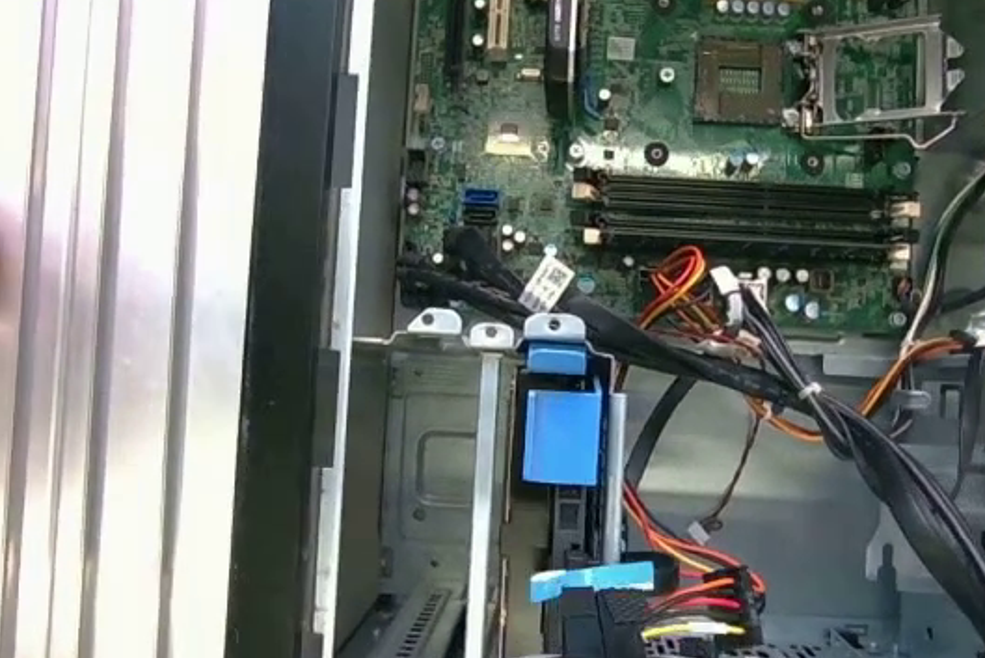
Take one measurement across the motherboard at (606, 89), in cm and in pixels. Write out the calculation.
Physical span ≈ 23.9 cm
Opposite edges: (413, 76), (924, 112)
Span in pixels = √((924 − 413)² + (112 − 76)²) = 512 px
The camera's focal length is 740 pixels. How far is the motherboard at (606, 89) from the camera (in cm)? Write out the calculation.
Distance from the camera = focal length × physical span / span in pixels = 740 × 23.9 / 512 = 34.5 cm
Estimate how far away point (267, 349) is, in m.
0.195
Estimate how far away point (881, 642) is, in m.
0.353
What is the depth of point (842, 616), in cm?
36.3
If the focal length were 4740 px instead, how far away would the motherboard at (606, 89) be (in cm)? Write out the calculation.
Distance from the camera = focal length × physical span / span in pixels = 4740 × 23.9 / 512 = 221.3 cm
